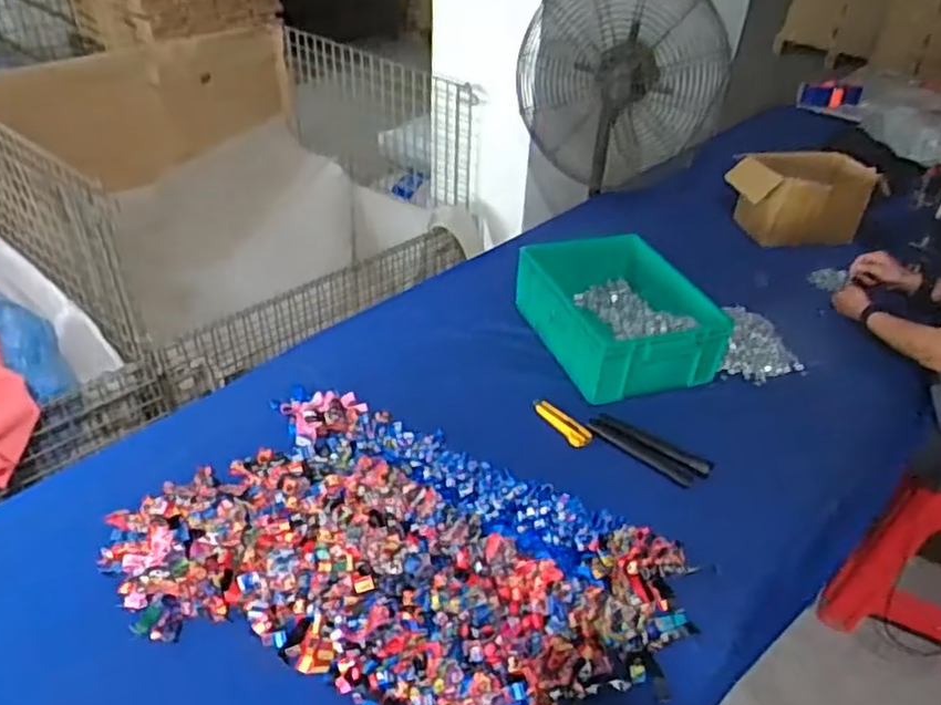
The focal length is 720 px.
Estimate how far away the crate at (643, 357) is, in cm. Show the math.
Edges: (524, 318), (729, 318)
Actual size ≈ 43.3 cm
Size in pixels = 729 - 524 = 205 px
Distance = focal length × actual size / size in pixels = 720 × 43.3 / 205 = 152.1 cm
